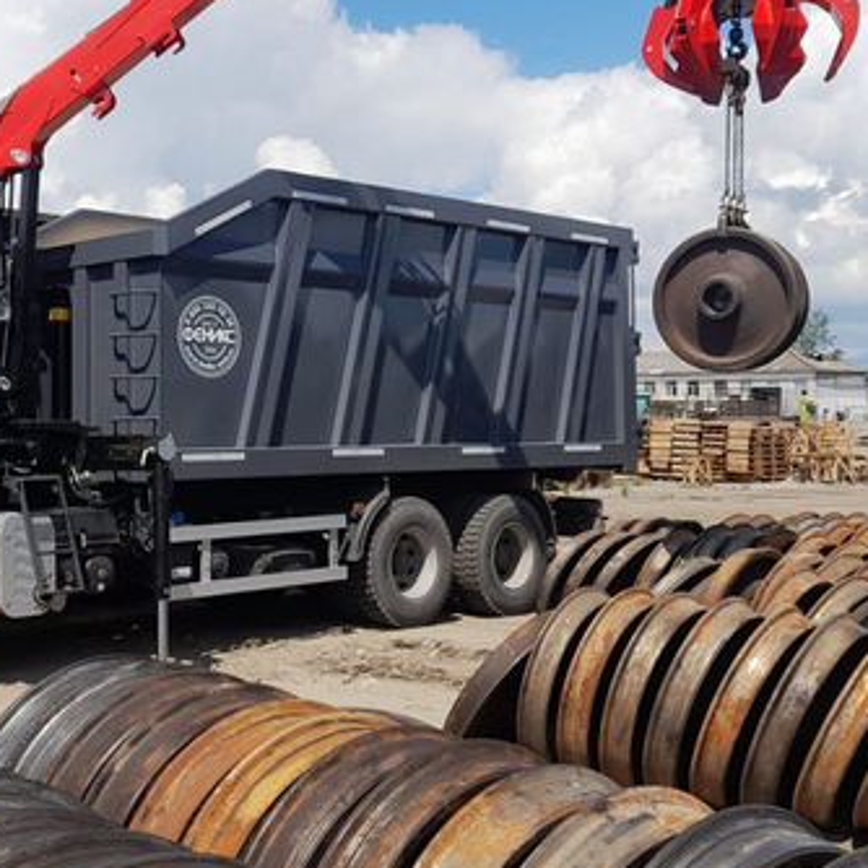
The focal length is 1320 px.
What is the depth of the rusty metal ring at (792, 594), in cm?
663.7
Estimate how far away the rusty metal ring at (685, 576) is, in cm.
734.4
